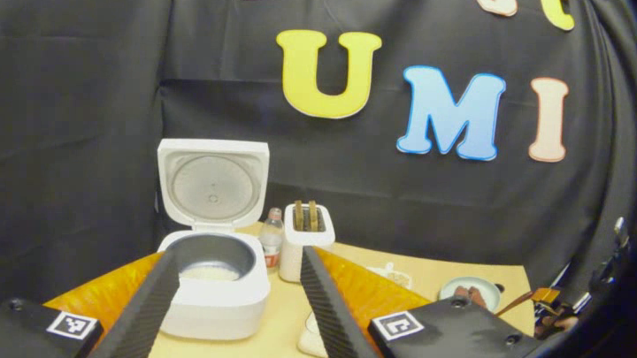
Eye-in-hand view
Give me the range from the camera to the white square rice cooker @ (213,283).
around 18.8 inches

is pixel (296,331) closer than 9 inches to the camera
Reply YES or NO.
NO

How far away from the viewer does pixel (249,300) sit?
around 18.1 inches

